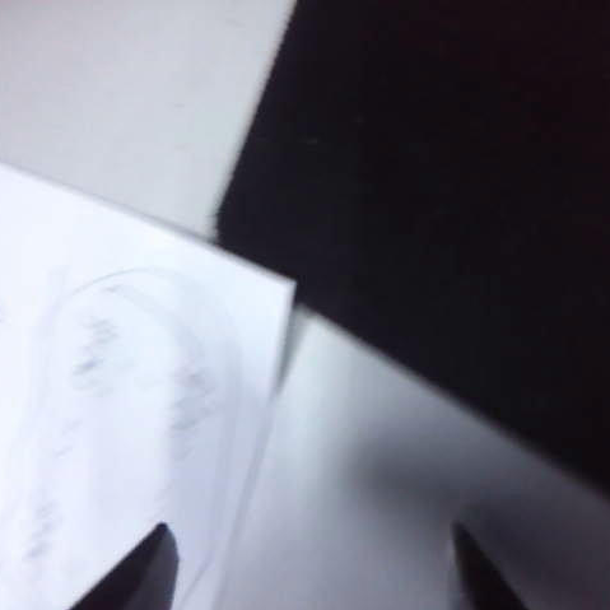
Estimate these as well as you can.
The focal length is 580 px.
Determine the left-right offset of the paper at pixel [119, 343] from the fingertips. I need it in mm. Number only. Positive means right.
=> -56
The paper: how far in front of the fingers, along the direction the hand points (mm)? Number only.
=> 60
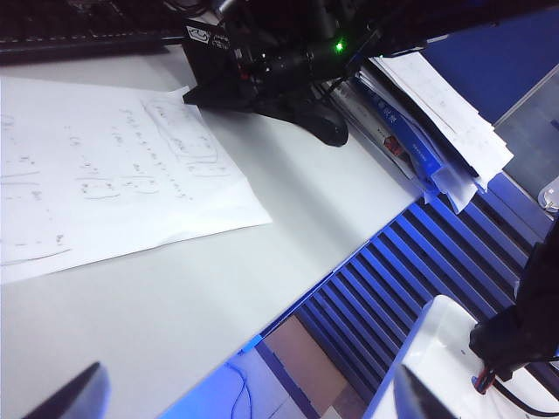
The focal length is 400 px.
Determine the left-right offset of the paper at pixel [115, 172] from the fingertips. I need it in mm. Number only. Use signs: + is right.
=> -145
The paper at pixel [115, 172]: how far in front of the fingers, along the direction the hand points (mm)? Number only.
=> 259
